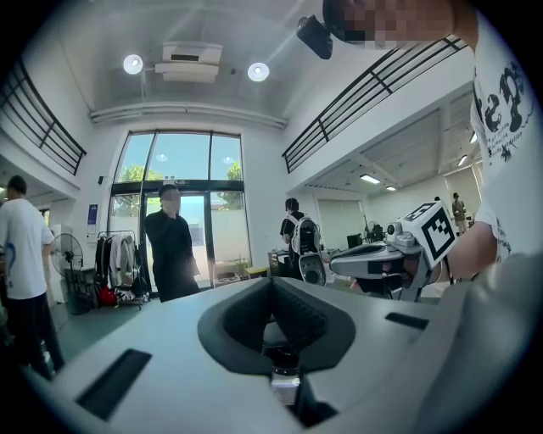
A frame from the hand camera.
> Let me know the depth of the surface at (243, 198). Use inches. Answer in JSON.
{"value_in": 153.3}
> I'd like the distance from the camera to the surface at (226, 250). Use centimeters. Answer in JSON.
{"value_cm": 350.5}
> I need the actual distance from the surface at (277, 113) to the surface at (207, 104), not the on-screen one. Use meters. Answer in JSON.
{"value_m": 2.563}
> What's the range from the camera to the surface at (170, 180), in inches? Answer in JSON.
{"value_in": 123.9}
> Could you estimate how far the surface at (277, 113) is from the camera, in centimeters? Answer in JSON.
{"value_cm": 414.2}
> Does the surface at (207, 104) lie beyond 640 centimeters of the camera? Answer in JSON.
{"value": false}
